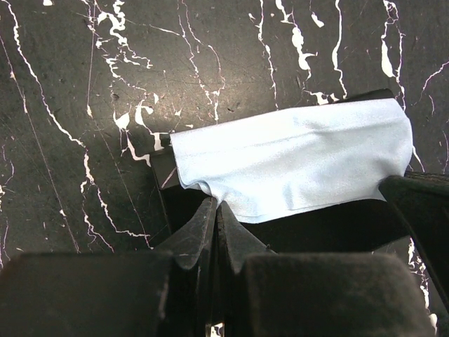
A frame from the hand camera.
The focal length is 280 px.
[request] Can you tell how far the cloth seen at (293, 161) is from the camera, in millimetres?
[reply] 155 mm
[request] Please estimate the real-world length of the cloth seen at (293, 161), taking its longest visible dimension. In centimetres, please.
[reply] 12.9 cm
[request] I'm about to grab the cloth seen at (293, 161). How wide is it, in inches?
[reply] 2.4 in
